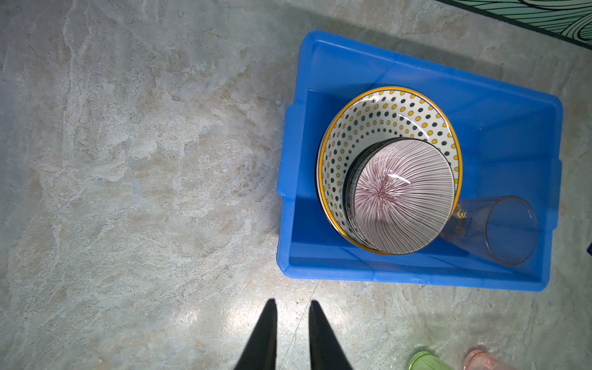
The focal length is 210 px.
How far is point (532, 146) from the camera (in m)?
0.30
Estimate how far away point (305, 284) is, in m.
0.32
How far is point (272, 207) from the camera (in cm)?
30.6
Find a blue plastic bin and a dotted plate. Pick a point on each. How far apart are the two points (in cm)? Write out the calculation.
Blue plastic bin: at (504, 118), depth ≈ 32.4 cm
Dotted plate: at (391, 112), depth ≈ 29.0 cm
Offset across the image ≈ 19.3 cm
Depth offset = 32.4 - 29.0 = 3.4 cm
Straight-line distance = sqrt(offset across the image^2 + depth offset^2) = sqrt(19.3^2 + 3.4^2) = 19.6 cm
